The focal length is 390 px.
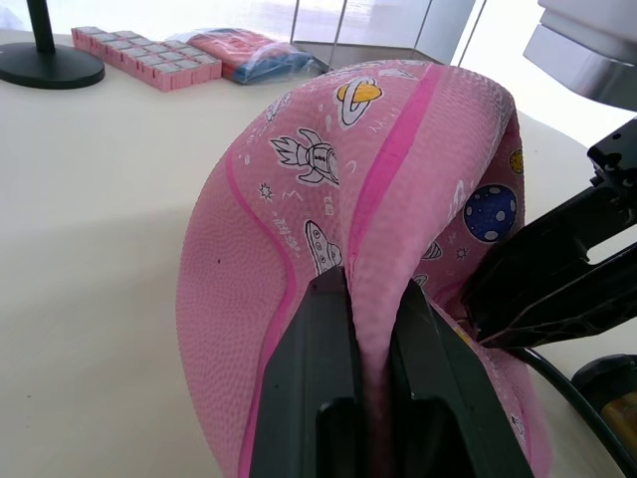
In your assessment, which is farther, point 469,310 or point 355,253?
point 469,310

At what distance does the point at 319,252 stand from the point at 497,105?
59mm

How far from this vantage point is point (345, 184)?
0.244ft

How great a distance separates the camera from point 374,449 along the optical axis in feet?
0.198

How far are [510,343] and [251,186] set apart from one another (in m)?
0.112

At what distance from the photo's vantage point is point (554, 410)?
21.1cm

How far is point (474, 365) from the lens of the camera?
60 millimetres

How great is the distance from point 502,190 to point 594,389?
0.465 feet

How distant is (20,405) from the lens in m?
0.150

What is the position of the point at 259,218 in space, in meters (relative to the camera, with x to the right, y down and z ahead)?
(-0.019, -0.006, 0.122)

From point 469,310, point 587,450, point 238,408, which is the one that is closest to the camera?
point 238,408

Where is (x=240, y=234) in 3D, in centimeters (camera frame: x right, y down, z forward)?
(-2.6, -0.2, 12.7)

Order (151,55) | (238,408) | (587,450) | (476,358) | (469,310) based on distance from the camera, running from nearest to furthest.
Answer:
(476,358) < (238,408) < (469,310) < (587,450) < (151,55)

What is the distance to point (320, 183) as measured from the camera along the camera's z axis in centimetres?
10.8

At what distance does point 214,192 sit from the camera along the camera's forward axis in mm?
129

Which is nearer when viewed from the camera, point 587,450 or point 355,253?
point 355,253

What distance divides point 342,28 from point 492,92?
716 millimetres

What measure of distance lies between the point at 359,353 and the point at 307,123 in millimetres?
63

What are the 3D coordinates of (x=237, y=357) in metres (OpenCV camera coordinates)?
(-0.024, 0.035, 0.116)

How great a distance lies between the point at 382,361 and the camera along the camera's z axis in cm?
6.2

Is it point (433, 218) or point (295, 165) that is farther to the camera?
point (295, 165)

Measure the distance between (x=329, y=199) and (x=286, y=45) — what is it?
496 mm

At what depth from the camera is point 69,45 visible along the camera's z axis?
1.409 feet
